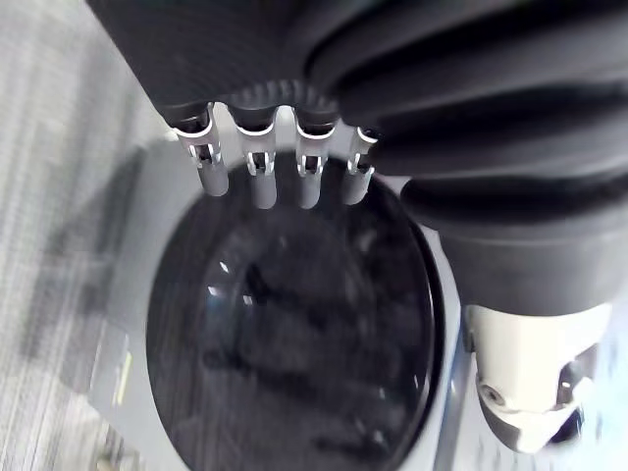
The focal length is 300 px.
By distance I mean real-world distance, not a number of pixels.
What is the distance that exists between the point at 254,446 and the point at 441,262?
0.306 meters

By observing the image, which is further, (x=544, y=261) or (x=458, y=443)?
(x=458, y=443)

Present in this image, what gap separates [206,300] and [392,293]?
28.5 centimetres

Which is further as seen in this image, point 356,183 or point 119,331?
point 119,331

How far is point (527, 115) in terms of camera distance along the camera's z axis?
5.2 cm

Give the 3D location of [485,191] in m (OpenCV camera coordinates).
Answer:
(0.037, -0.012, 0.068)

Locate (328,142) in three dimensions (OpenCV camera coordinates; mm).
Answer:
(3, -45, 131)

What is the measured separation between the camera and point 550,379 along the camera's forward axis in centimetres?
12.9

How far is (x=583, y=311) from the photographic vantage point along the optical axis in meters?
0.099

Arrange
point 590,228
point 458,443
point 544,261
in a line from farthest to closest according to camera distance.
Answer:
point 458,443 > point 544,261 > point 590,228

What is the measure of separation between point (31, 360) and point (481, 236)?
734 millimetres

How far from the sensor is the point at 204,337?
43.2cm

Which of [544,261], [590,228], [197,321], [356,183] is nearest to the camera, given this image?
[590,228]

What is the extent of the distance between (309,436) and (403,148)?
0.340m

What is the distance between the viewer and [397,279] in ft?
0.924

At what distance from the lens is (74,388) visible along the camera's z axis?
1.888 feet

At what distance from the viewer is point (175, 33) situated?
2.55 inches

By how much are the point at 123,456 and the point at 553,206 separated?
0.923m

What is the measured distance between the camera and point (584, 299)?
0.094m

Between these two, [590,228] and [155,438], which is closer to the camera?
[590,228]

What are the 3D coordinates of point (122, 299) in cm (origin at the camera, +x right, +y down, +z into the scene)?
(-36.9, 10.0, 55.1)

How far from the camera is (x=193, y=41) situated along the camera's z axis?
0.216ft

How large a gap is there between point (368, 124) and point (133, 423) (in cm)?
61.3
